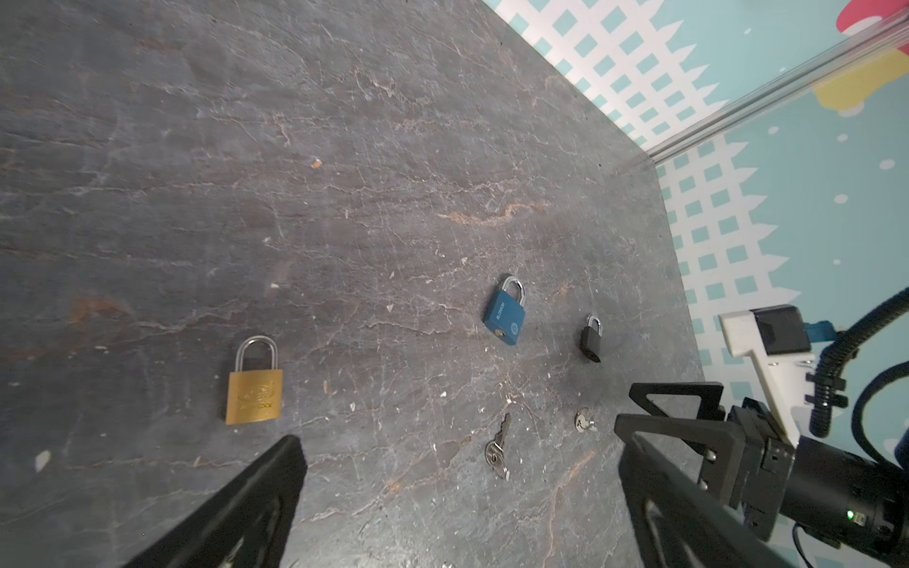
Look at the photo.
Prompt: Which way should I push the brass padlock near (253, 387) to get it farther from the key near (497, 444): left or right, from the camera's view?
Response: left

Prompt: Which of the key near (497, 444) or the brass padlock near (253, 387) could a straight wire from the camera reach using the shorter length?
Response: the brass padlock

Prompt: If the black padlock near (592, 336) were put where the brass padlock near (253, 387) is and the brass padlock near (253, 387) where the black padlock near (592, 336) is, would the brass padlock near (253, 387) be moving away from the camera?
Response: yes

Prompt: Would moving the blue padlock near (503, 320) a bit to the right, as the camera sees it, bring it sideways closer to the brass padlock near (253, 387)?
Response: no

